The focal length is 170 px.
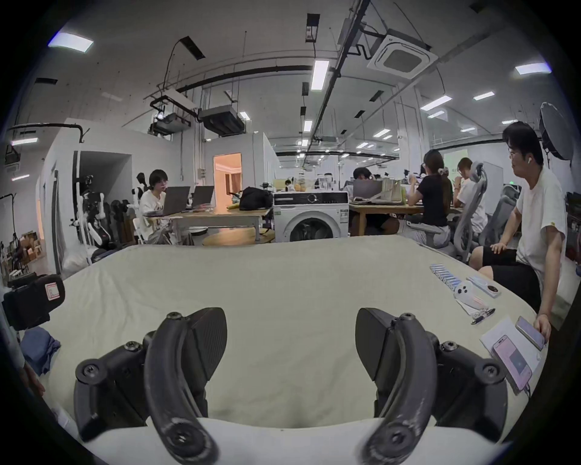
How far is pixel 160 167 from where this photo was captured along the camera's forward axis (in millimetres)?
4139

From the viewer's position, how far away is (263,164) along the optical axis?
5814 millimetres

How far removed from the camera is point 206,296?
1.474 feet

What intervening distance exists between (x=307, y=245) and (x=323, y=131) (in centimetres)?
825.6

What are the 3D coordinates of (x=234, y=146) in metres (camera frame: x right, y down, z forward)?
(-2.001, -3.101, 5.506)

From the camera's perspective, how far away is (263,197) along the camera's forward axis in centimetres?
123.3

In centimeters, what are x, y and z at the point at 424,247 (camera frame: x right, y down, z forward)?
(73.9, 7.9, 76.4)

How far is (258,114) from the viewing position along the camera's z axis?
669.4 cm

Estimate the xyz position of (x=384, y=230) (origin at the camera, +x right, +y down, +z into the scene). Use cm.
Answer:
(96.8, -2.1, 161.0)

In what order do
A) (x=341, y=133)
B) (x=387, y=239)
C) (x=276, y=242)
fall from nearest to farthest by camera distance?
(x=387, y=239) < (x=276, y=242) < (x=341, y=133)

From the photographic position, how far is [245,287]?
507mm

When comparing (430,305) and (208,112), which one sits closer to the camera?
(430,305)

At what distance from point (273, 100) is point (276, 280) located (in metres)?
7.78

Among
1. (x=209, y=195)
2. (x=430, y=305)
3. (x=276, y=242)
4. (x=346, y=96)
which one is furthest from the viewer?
(x=346, y=96)

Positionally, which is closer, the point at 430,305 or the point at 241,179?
the point at 430,305

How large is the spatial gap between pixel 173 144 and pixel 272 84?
415.6 centimetres

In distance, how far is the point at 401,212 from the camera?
4.097 feet

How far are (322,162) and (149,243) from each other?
7.62 m

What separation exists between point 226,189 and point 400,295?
7006 mm

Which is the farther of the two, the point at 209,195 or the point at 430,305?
the point at 209,195

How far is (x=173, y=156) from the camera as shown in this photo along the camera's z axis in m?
4.67

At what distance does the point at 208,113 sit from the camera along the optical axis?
153.50 inches

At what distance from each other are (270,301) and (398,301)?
1.152 feet
